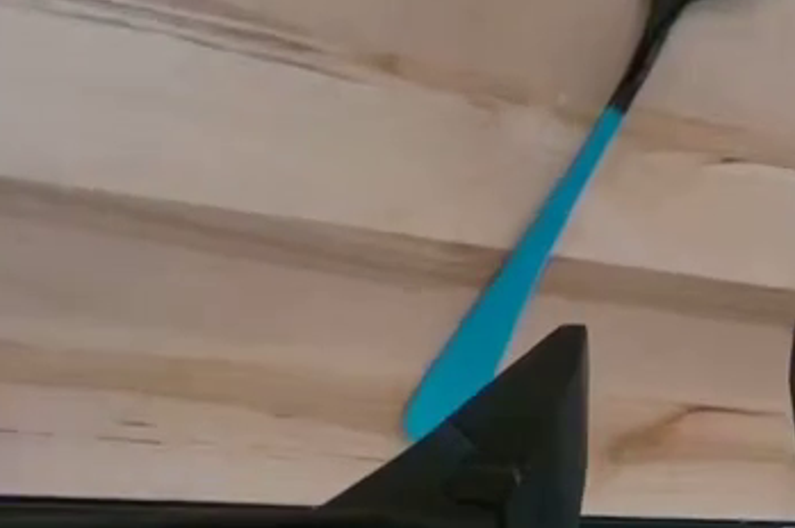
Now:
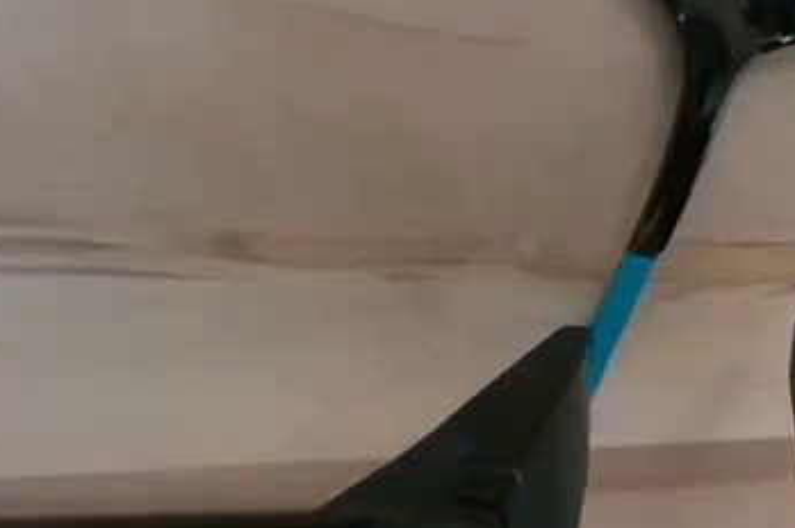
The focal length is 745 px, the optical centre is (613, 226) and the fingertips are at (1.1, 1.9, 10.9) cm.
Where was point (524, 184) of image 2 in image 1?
[552, 54]
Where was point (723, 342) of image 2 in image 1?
[669, 191]
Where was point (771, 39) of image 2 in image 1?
out of view
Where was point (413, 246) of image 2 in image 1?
[490, 84]
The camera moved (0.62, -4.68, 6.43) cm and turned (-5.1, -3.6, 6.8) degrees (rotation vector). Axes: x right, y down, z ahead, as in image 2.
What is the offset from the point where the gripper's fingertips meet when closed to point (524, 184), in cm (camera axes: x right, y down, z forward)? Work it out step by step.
Match in image 1: (552, 54)
Lens distortion: small
Without the rotation = (552, 54) rotated by (5.1, 3.6, -6.8) degrees = (574, -11)
Parallax in y = -11 - 184 = -195 px
Pixels from centre = -11 - 226 = -237 px
Depth = (focal length · move down - pixels from centre · move ahead) / parallax = (745 · (-4.68) - (-237) · 6.43) / (-195) = (-3486.6 - (-1523.91)) / (-195) = -1962.69 / (-195) = 10.1 cm
Right of the camera = (x - centre x) · depth / focal length = (524 - 613) · 10.1 / 745 = -1.2 cm
Down from the camera = (y - centre y) · depth / focal length = (184 - 226) · 10.1 / 745 = -0.6 cm
Offset = (right, down, depth) - fingertips = (-1.2, -0.6, 10.1) - (1.1, 1.9, 10.9) = (-2.3, -2.5, -0.8) cm
Is that point where the fingertips would close? no
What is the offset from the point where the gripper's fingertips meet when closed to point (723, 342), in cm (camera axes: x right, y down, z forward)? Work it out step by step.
Match in image 1: (669, 191)
Lens distortion: small
Without the rotation = (669, 191) rotated by (5.1, 3.6, -6.8) degrees = (708, 114)
Parallax in y = 114 - 342 = -228 px
Pixels from centre = 114 - 226 = -112 px
Depth = (focal length · move down - pixels from centre · move ahead) / parallax = (745 · (-4.68) - (-112) · 6.43) / (-228) = (-3486.6 - (-720.16)) / (-228) = -2766.44 / (-228) = 12.1 cm
Right of the camera = (x - centre x) · depth / focal length = (723 - 613) · 12.1 / 745 = 1.8 cm
Down from the camera = (y - centre y) · depth / focal length = (342 - 226) · 12.1 / 745 = 1.9 cm
Offset = (right, down, depth) - fingertips = (1.8, 1.9, 12.1) - (1.1, 1.9, 10.9) = (0.7, 0.0, 1.2) cm
Is that point where the fingertips would close? maybe
